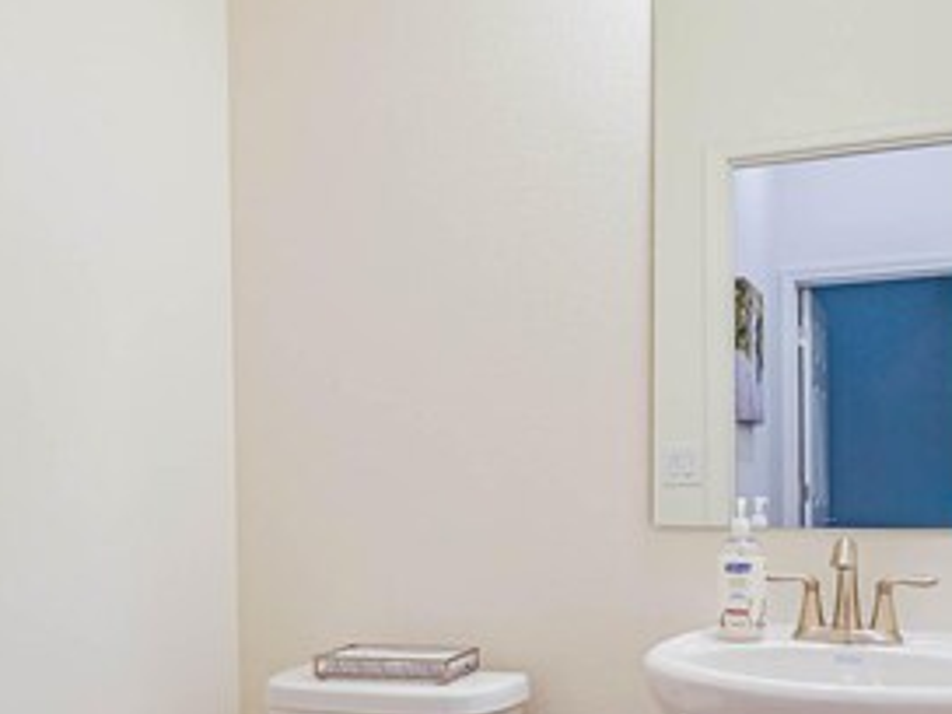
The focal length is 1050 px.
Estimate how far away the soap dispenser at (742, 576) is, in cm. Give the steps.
Opposite edges: (745, 496), (742, 638)
True size ≈ 21.2 cm
Apparent size = sqrt((745 - 742)^2 + (638 - 496)^2) = 142 px
Depth = focal length * true size / apparent size = 1050 * 21.2 / 142 = 156.8 cm
